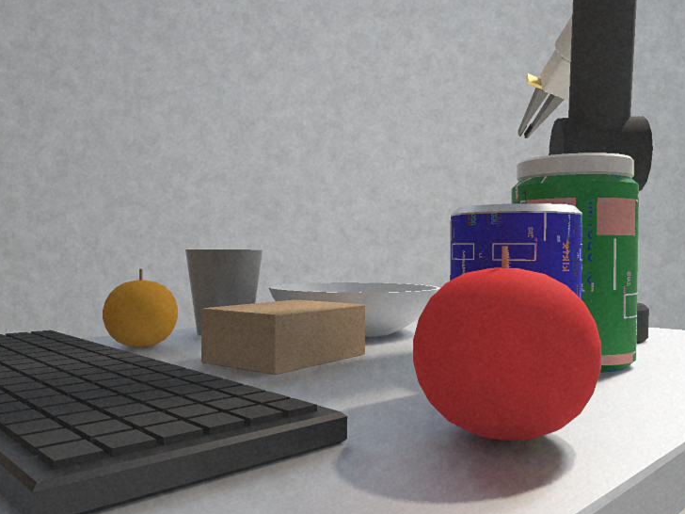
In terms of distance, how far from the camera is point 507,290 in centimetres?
26.3

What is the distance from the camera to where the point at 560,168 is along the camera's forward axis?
0.45 meters

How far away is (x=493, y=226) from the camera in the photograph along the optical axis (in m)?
0.34

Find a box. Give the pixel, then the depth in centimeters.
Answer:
[281, 334], 42.9 centimeters

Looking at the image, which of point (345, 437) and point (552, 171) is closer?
point (345, 437)

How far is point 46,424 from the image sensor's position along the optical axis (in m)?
0.24

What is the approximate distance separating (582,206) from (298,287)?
0.35m

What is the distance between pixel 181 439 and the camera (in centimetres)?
23.0

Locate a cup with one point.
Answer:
[222, 278]

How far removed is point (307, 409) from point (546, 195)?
0.856 ft

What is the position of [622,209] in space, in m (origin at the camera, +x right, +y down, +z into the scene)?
(0.194, -0.033, 0.439)

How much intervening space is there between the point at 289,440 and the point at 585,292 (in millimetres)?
268

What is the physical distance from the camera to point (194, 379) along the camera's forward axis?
326mm

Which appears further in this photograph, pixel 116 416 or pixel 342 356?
pixel 342 356

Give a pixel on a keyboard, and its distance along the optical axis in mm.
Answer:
[119, 415], 255 mm

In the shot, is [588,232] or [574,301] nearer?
[574,301]

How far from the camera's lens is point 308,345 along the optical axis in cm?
45.2

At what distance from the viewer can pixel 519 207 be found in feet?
1.10

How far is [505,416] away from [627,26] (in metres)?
0.46

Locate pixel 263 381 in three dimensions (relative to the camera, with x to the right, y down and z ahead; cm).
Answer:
(-5.1, 8.0, 40.4)
